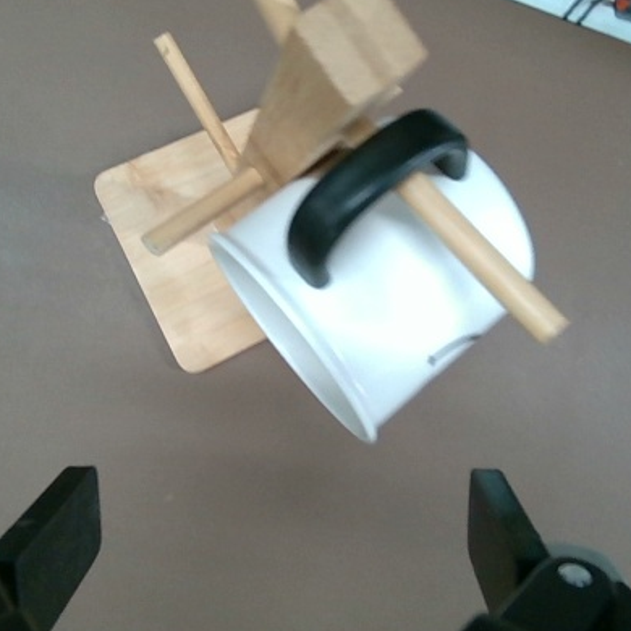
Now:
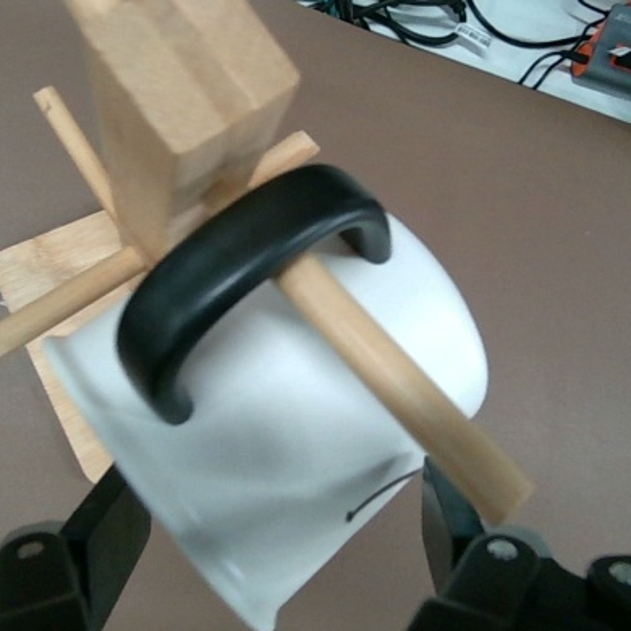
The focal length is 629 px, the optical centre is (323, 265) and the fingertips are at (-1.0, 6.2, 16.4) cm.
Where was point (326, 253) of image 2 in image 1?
[426, 172]
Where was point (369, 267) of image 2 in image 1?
[452, 183]
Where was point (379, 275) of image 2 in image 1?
[459, 188]
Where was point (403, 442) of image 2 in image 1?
[477, 307]
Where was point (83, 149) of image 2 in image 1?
[193, 87]
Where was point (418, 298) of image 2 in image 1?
[486, 204]
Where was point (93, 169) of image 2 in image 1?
[201, 104]
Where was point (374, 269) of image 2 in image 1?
[455, 184]
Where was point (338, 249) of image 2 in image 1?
[432, 169]
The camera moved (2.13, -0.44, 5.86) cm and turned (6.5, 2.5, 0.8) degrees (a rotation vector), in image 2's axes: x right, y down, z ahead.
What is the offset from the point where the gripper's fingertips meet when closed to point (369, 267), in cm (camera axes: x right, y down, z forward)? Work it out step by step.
Match in image 1: (452, 183)
Lens distortion: small
Without the rotation = (452, 183) rotated by (-6.5, -2.5, -0.8) degrees = (422, 254)
Shift in x = 422 − 369 = 53 px
Pixels from centre = 422 − 323 = 99 px
Depth = (focal length × move right − pixels from centre × move ahead) ÷ shift = (629 × 2.13 − 99 × 5.86) ÷ 53 = (1339.77 − 580.14) ÷ 53 = 759.63 ÷ 53 = 14.3 cm
Right of the camera = (x − centre x) × depth ÷ focal length = (369 − 323) × 14.3 ÷ 629 = 1.0 cm
Down from the camera = (y − centre y) × depth ÷ focal length = (267 − 265) × 14.3 ÷ 629 = 0.0 cm
Offset = (right, down, depth) − fingertips = (1.0, 0.0, 14.3) − (-1.0, 6.2, 16.4) = (2.0, -6.2, -2.1) cm
Would the fingertips close on that exact spot? no
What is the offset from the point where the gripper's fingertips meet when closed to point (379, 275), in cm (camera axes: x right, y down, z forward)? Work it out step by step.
Match in image 1: (459, 188)
Lens distortion: small
Without the rotation = (459, 188) rotated by (-6.5, -2.5, -0.8) degrees = (429, 258)
Shift in x = 429 − 379 = 50 px
Pixels from centre = 429 − 323 = 106 px
Depth = (focal length × move right − pixels from centre × move ahead) ÷ shift = (629 × 2.13 − 106 × 5.86) ÷ 50 = (1339.77 − 621.16) ÷ 50 = 718.61 ÷ 50 = 14.4 cm
Right of the camera = (x − centre x) × depth ÷ focal length = (379 − 323) × 14.4 ÷ 629 = 1.3 cm
Down from the camera = (y − centre y) × depth ÷ focal length = (275 − 265) × 14.4 ÷ 629 = 0.2 cm
Offset = (right, down, depth) − fingertips = (1.3, 0.2, 14.4) − (-1.0, 6.2, 16.4) = (2.3, -6.0, -2.0) cm
Would the fingertips close on that exact spot? no
